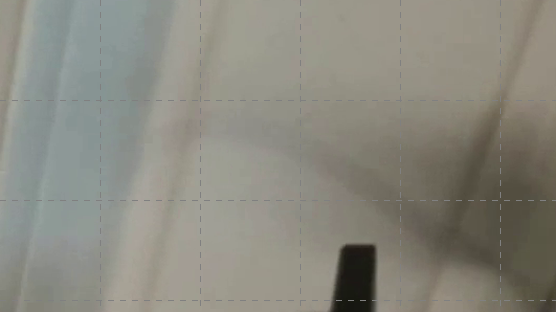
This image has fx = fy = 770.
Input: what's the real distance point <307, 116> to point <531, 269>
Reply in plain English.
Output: approx 0.073 metres
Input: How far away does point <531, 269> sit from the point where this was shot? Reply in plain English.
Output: The depth is 0.194 metres.
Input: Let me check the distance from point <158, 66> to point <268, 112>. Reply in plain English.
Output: Best guess: 0.035 metres.
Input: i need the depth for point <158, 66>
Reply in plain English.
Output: 0.228 metres from the camera.
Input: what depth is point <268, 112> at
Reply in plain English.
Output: It's about 0.217 metres away.
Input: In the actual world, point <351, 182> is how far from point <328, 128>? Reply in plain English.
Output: Roughly 0.016 metres in a straight line.
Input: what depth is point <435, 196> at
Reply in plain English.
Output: The camera is 0.203 metres from point <435, 196>.
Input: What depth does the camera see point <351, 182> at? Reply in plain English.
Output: It's 0.211 metres away.
